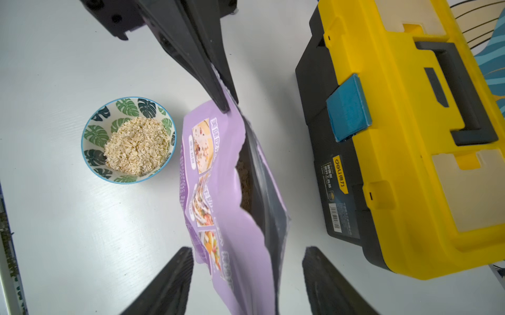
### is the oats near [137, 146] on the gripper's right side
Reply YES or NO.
NO

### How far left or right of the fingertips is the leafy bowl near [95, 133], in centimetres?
22.1 cm left

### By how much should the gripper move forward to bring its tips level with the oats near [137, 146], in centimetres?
around 17.9 cm

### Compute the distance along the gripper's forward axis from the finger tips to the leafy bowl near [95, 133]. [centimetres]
around 17.6 cm

